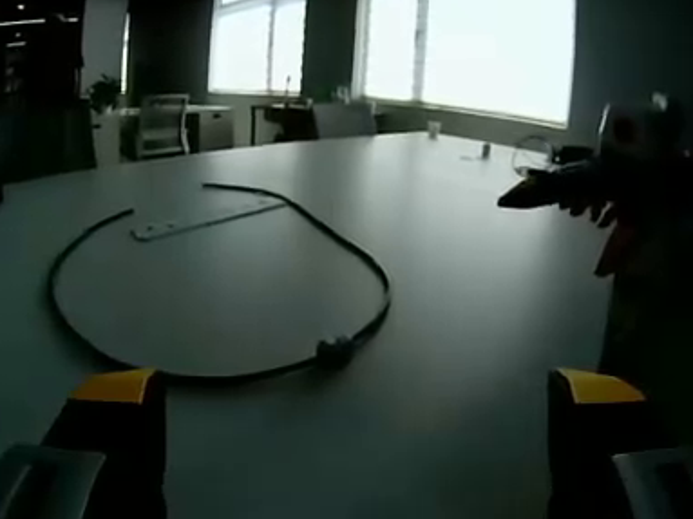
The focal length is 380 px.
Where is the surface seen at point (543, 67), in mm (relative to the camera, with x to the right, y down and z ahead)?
(1314, -1227, 2052)

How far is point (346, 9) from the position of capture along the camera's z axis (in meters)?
2.983

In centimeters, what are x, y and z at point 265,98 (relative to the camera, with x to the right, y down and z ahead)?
(-96.2, -185.0, 409.9)

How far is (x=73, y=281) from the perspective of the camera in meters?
0.382

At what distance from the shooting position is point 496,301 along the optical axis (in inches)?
16.65

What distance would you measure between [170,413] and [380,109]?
313.7cm

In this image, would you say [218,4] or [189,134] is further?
[218,4]

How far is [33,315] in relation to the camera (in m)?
0.307

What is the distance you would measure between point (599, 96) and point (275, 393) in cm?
246.0

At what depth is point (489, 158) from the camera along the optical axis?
4.680 ft

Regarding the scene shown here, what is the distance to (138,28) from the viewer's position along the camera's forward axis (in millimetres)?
5353

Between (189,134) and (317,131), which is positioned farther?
(189,134)

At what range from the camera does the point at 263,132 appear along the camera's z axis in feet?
12.971

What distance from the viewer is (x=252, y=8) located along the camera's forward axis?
3.922 metres

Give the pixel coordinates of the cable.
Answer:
[337, 353]

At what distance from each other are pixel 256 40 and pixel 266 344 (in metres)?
4.691

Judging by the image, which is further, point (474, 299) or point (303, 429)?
point (474, 299)

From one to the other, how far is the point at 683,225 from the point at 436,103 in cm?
275.2
